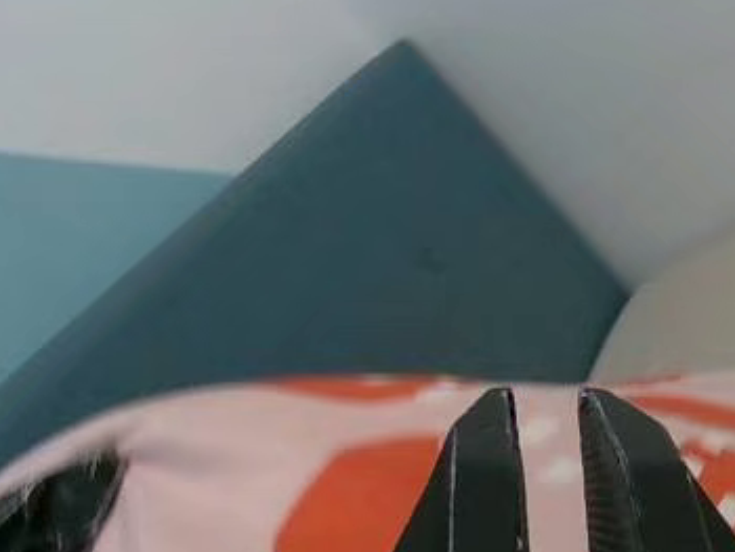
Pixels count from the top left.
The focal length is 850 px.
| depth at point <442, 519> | 8.0 cm |
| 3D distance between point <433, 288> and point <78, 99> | 41.9 cm |
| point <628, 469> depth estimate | 8.3 cm |
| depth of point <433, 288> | 95.6 cm |
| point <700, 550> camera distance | 7.2 cm |
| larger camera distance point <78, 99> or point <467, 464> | point <78, 99> |
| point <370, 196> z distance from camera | 96.1 cm |
